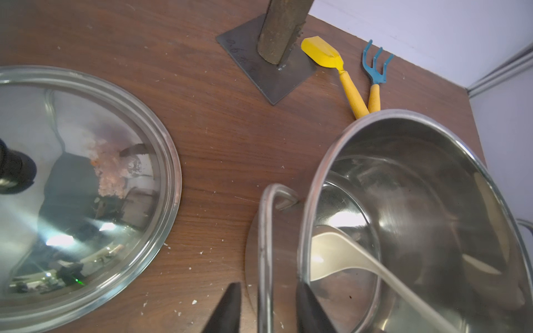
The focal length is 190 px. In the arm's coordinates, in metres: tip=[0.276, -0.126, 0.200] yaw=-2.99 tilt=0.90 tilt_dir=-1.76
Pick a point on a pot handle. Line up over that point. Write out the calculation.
Pot handle: pixel (263, 303)
Spot straight below the gripper: (264, 279)
Error right in the picture ≈ 0.000 m
Error up in the picture ≈ -0.011 m
Picture right, in the arm's axes = (cos(yaw), sin(yaw)) = (cos(-2.99), sin(-2.99)) = (-0.989, -0.151)
Picture up, in the arm's axes = (-sin(yaw), cos(yaw)) = (0.151, -0.989)
Move = error right × picture right + error up × picture up = 0.000 × (-0.989, -0.151) + (-0.011) × (0.151, -0.989) = (-0.002, 0.011) m
Goal = tip + move = (0.276, -0.126) + (-0.002, 0.011) = (0.274, -0.115) m
Distance to move = √((-0.002)² + 0.011²) = 0.011 m
Lined up to begin with (within 0.02 m)? 0.011 < 0.02, so yes
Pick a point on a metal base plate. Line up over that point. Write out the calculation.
Metal base plate: pixel (274, 80)
Spot straight below the gripper: (264, 279)
Error right in the picture ≈ 0.086 m
Error up in the picture ≈ 0.311 m
Picture right, in the arm's axes = (cos(yaw), sin(yaw)) = (cos(-2.99), sin(-2.99)) = (-0.989, -0.151)
Picture up, in the arm's axes = (-sin(yaw), cos(yaw)) = (0.151, -0.989)
Move = error right × picture right + error up × picture up = 0.086 × (-0.989, -0.151) + 0.311 × (0.151, -0.989) = (-0.038, -0.321) m
Goal = tip + move = (0.276, -0.126) + (-0.038, -0.321) = (0.238, -0.447) m
Distance to move = √((-0.038)² + (-0.321)²) = 0.323 m
Lined up to begin with (within 0.02 m)? 0.323 ≥ 0.02, so no
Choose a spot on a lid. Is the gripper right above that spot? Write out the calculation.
Lid: pixel (91, 171)
Spot straight below the gripper: (264, 279)
Error right in the picture ≈ -0.154 m
Error up in the picture ≈ 0.096 m
Picture right, in the arm's axes = (cos(yaw), sin(yaw)) = (cos(-2.99), sin(-2.99)) = (-0.989, -0.151)
Picture up, in the arm's axes = (-sin(yaw), cos(yaw)) = (0.151, -0.989)
Move = error right × picture right + error up × picture up = -0.154 × (-0.989, -0.151) + 0.096 × (0.151, -0.989) = (0.167, -0.072) m
Goal = tip + move = (0.276, -0.126) + (0.167, -0.072) = (0.443, -0.198) m
Distance to move = √(0.167² + (-0.072)²) = 0.182 m
Lined up (within 0.02 m)? 0.182 ≥ 0.02, so no
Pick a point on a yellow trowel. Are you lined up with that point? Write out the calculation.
Yellow trowel: pixel (317, 49)
Spot straight below the gripper: (264, 279)
Error right in the picture ≈ 0.168 m
Error up in the picture ≈ 0.387 m
Picture right, in the arm's axes = (cos(yaw), sin(yaw)) = (cos(-2.99), sin(-2.99)) = (-0.989, -0.151)
Picture up, in the arm's axes = (-sin(yaw), cos(yaw)) = (0.151, -0.989)
Move = error right × picture right + error up × picture up = 0.168 × (-0.989, -0.151) + 0.387 × (0.151, -0.989) = (-0.108, -0.408) m
Goal = tip + move = (0.276, -0.126) + (-0.108, -0.408) = (0.168, -0.534) m
Distance to move = √((-0.108)² + (-0.408)²) = 0.422 m
Lined up (within 0.02 m)? 0.422 ≥ 0.02, so no
